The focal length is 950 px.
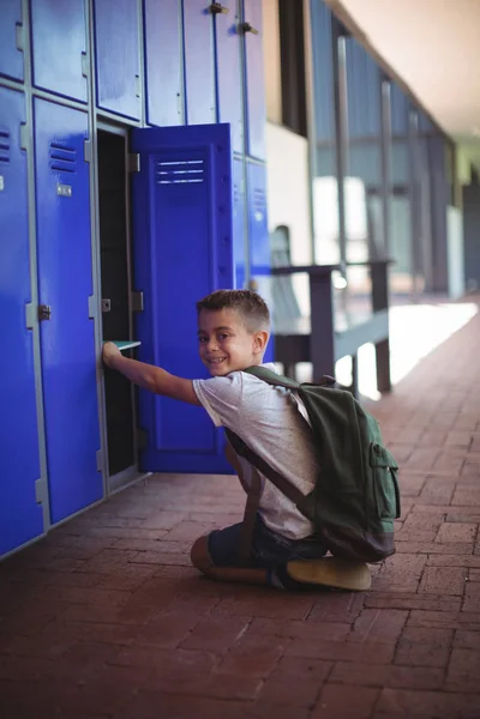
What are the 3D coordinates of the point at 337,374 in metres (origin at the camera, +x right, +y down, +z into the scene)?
(0.79, 0.12, 7.69)

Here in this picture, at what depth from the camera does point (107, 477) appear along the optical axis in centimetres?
361

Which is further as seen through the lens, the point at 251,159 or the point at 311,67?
the point at 311,67

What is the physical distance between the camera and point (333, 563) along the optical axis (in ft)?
9.33

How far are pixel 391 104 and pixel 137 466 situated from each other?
14.8 metres

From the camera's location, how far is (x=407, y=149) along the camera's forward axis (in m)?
17.4

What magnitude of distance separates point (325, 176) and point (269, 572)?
52.4 ft

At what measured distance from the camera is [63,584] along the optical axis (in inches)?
118

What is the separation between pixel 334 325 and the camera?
16.8 feet

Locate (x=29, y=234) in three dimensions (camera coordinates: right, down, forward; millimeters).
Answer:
(-670, -399, 3035)

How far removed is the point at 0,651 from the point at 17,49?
1780 mm

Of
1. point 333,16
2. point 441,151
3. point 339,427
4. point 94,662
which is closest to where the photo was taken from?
point 94,662

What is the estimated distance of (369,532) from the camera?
2.79 metres

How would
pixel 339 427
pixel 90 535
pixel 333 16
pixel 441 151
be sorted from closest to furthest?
pixel 339 427
pixel 90 535
pixel 333 16
pixel 441 151

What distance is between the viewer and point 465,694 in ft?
7.04

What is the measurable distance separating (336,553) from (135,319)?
1.61 metres

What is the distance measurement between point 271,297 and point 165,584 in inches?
134

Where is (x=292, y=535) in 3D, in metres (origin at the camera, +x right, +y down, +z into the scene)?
(0.16, 0.53, 2.87)

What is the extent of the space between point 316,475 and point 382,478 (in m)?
0.20

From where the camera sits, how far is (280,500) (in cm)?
286

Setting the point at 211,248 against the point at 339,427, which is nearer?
the point at 339,427

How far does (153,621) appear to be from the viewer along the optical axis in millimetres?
2650

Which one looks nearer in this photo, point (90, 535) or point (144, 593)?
point (144, 593)
